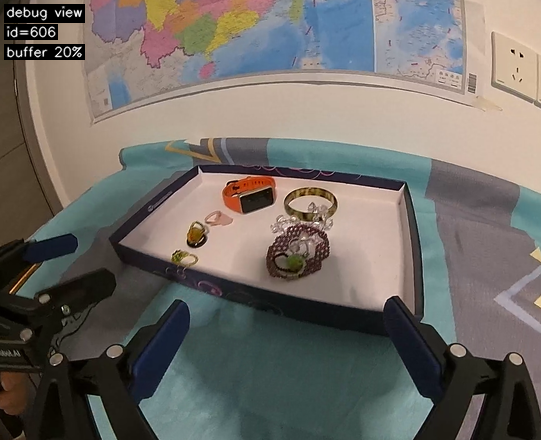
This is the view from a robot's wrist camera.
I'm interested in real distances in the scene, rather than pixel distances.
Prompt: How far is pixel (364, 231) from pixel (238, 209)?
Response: Pixel (364, 231) and pixel (238, 209) are 0.142 meters apart.

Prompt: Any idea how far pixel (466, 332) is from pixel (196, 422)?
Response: Pixel (196, 422) lies at a distance from pixel (466, 332) of about 0.204 meters.

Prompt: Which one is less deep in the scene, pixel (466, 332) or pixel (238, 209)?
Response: Of pixel (466, 332) and pixel (238, 209), the one in front from the camera's view is pixel (466, 332).

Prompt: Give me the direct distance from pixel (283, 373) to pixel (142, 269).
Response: From pixel (283, 373) to pixel (142, 269) it is 0.174 meters.

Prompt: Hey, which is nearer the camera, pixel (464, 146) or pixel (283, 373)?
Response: Between pixel (464, 146) and pixel (283, 373), the lens is nearest to pixel (283, 373).

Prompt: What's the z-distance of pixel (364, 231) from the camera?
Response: The picture puts pixel (364, 231) at a depth of 0.234 meters.

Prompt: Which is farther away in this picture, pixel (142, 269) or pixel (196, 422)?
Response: Of pixel (142, 269) and pixel (196, 422), the one sitting further away is pixel (142, 269).

